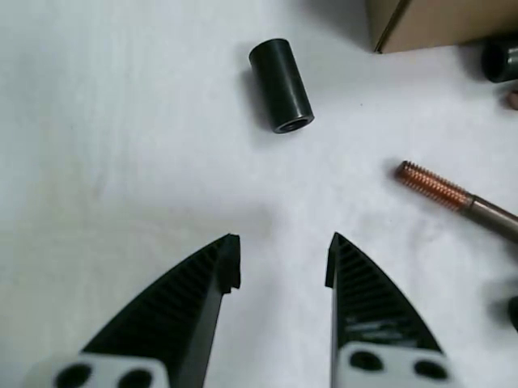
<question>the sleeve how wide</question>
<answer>0.018 m.</answer>
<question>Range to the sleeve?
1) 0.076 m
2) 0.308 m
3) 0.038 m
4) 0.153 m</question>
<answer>4)</answer>
